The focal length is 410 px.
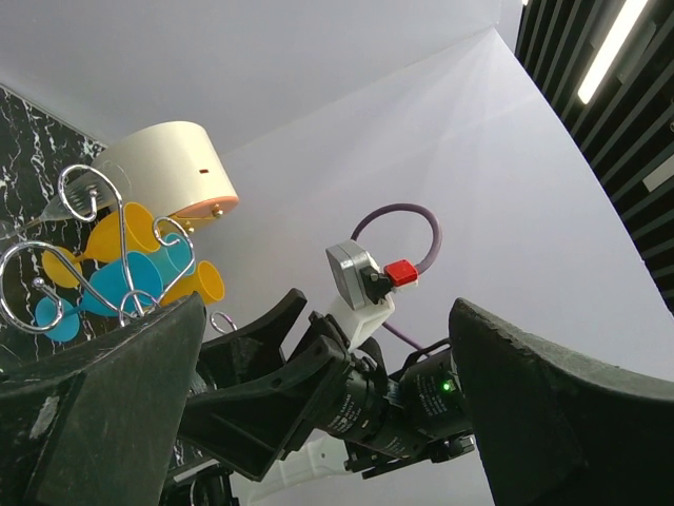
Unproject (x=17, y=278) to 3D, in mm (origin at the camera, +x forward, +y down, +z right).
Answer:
(591, 33, -452)

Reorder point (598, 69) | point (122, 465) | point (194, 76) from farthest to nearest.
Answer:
1. point (598, 69)
2. point (194, 76)
3. point (122, 465)

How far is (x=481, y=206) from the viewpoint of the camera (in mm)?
892

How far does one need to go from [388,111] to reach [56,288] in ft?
2.63

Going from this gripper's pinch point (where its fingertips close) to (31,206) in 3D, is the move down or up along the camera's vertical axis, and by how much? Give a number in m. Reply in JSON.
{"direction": "up", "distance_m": 0.101}

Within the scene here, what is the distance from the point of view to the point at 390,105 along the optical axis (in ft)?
3.36

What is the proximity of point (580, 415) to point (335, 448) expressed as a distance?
1.833 ft

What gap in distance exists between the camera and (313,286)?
3.213 feet

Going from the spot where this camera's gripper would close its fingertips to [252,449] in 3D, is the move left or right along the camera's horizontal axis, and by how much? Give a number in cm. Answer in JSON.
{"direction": "left", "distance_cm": 4.7}

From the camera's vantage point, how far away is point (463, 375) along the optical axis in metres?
0.13

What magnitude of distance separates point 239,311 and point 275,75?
0.57 metres

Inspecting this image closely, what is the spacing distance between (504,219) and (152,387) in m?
0.88

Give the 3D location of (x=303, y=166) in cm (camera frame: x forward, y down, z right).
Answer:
(106.0, -23.0, -6.5)

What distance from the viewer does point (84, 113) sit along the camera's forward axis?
866 mm

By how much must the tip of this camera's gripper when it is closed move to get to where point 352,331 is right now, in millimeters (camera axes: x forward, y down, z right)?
(140, 34, 18)

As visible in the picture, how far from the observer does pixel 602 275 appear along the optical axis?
79.6 cm

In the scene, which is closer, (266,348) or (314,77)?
(266,348)

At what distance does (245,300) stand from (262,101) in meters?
0.49

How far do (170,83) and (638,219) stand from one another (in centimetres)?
313.1

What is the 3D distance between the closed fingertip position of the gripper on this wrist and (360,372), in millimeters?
178

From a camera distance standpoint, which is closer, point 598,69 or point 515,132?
point 515,132

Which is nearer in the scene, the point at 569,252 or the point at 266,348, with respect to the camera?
the point at 266,348

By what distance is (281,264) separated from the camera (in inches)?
40.02

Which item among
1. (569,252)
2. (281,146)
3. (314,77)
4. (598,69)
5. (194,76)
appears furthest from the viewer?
(598,69)

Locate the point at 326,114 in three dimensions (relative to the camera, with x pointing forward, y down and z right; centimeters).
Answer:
(107.7, -36.9, -0.6)

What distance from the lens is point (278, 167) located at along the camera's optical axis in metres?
1.08

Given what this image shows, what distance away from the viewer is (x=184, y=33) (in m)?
0.79
